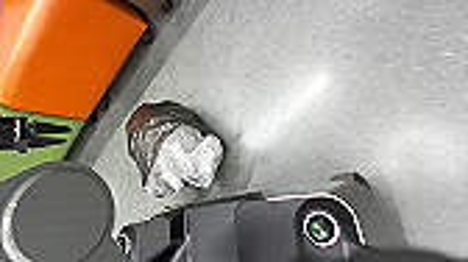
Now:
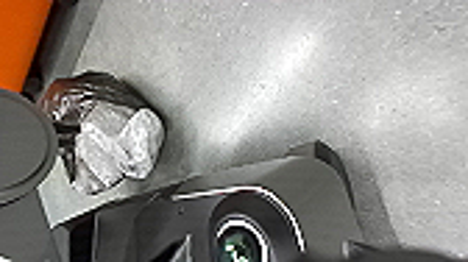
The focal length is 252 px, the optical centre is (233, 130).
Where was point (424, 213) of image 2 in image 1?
[429, 229]
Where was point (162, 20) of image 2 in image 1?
[229, 69]
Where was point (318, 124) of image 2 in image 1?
[353, 159]
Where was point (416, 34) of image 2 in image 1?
[425, 105]
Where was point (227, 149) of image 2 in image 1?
[275, 171]
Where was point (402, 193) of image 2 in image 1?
[413, 214]
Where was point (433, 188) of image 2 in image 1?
[435, 211]
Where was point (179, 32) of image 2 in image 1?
[243, 79]
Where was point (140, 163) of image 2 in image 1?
[209, 176]
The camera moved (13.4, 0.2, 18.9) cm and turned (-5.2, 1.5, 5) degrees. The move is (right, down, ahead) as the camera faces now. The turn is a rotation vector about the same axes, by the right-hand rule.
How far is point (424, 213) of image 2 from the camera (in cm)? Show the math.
Match in image 1: (429, 229)
Lens distortion: small
With the camera's turn undone = (429, 229) rotated by (5.2, -1.5, -5) degrees = (420, 186)
Parallax in y = 186 - 213 = -27 px
Pixels from centre = 186 - 130 = 56 px
Depth = (focal length · move down - pixels from centre · move ahead) / parallax = (252 · 0.2 - 56 · 18.9) / (-27) = (50.4 - 1058.4) / (-27) = -1008 / (-27) = 37.3 cm
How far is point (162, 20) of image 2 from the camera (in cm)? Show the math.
Match in image 1: (229, 69)
Lens distortion: small
With the camera's turn undone = (229, 69) rotated by (5.2, -1.5, -5) degrees = (216, 45)
Parallax in x = 216 - 162 = 54 px
Pixels from centre = 216 - 233 = -17 px
Depth = (focal length · move right - pixels from centre · move ahead) / parallax = (252 · 13.4 - (-17) · 18.9) / 54 = (3376.8 - (-321.3)) / 54 = 3698.1 / 54 = 68.5 cm
